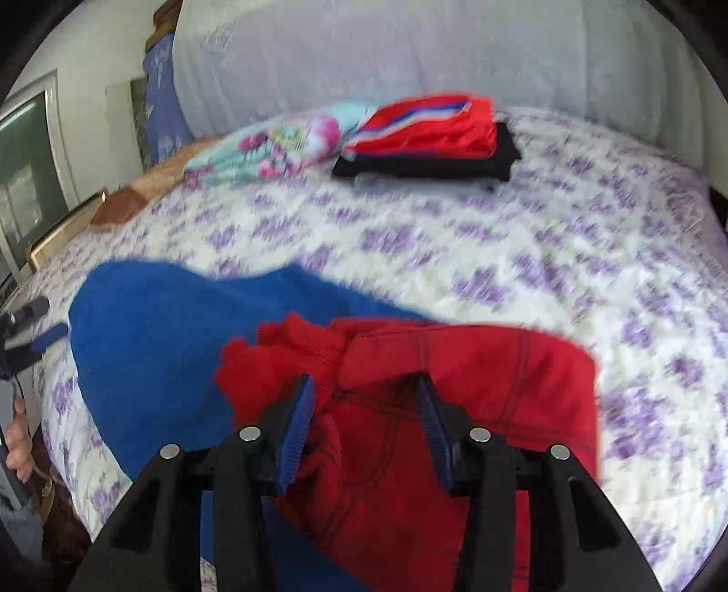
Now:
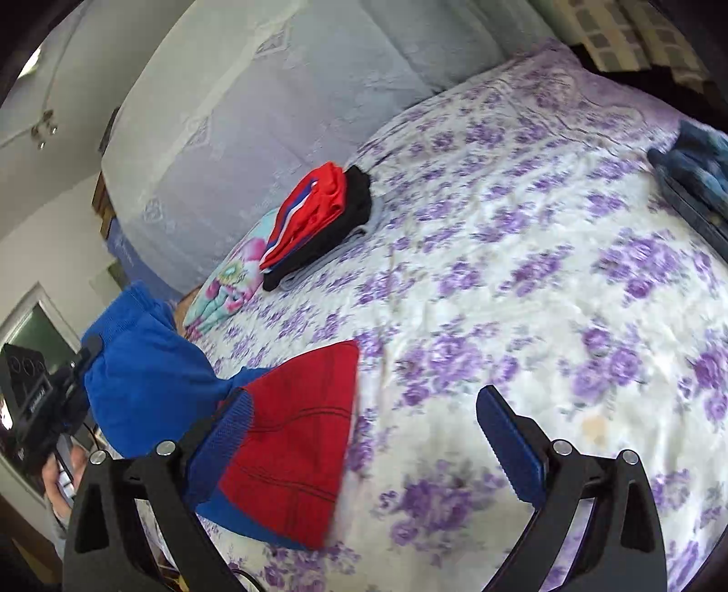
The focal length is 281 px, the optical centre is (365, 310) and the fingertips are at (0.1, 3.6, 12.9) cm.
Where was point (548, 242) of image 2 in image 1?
[694, 351]
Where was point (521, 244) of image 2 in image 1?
[676, 336]
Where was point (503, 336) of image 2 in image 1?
[677, 418]
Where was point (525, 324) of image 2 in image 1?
[687, 416]
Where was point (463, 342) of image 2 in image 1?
[653, 407]
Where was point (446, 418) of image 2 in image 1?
[649, 482]
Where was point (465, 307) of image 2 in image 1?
[647, 369]
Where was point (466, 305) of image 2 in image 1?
[648, 368]
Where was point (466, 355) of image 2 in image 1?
[656, 422]
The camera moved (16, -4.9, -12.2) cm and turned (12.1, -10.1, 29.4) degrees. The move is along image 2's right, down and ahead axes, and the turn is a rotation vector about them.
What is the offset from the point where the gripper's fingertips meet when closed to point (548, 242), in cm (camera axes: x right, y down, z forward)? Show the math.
Same point in image 1: (694, 351)
Lens distortion: too large to triangulate
Depth by eye ≈ 19.0 cm
Right of the camera ≈ 14.9 cm
Down from the camera ≈ -5.5 cm
Offset = (right, down, depth) - fingertips = (14.9, -5.5, 19.0) - (0.1, 3.6, 12.9) = (14.8, -9.1, 6.1) cm
Is that point where the fingertips would close? no
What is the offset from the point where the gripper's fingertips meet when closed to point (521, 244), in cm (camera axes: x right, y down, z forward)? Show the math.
Same point in image 1: (676, 336)
Lens distortion: too large to triangulate
Depth by eye ≈ 21.4 cm
Right of the camera ≈ 13.6 cm
Down from the camera ≈ -5.8 cm
Offset = (right, down, depth) - fingertips = (13.6, -5.8, 21.4) - (0.1, 3.6, 12.9) = (13.5, -9.4, 8.5) cm
Is that point where the fingertips would close? no
